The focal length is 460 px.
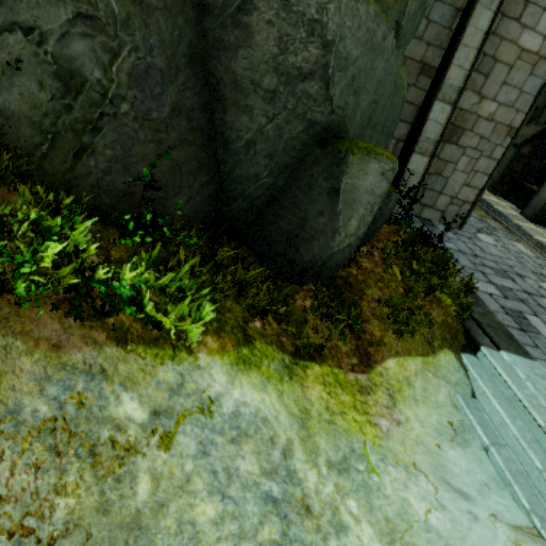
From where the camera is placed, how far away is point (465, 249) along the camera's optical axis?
454 inches

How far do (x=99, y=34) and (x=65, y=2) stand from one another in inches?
16.7

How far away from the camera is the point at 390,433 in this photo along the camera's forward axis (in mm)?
5947

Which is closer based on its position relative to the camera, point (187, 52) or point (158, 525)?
point (158, 525)

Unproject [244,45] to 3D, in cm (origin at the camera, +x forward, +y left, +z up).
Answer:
(586, 38, 296)

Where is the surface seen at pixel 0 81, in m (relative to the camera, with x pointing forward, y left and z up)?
(4.87, 2.97, 2.09)

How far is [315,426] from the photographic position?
5448 millimetres

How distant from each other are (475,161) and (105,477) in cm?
1155

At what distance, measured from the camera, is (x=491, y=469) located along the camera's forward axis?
19.8 ft

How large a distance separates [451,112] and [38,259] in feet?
29.7

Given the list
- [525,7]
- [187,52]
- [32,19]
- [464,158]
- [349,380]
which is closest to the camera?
[32,19]

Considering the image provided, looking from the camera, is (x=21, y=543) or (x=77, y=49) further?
(x=77, y=49)

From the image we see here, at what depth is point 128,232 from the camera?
5274 millimetres

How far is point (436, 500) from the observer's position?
5.41 m

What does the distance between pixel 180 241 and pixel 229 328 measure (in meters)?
1.47

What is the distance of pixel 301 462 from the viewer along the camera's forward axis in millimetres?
4986

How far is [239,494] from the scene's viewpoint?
14.2 ft

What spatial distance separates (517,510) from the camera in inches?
220

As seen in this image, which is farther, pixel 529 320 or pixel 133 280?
pixel 529 320

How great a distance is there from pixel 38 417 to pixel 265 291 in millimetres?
3469

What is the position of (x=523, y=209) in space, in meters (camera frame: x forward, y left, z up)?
(16.22, -8.67, 2.25)

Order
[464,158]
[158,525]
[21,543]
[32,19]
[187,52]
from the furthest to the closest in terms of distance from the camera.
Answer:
1. [464,158]
2. [187,52]
3. [32,19]
4. [158,525]
5. [21,543]

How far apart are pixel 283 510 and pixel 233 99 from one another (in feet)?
16.3
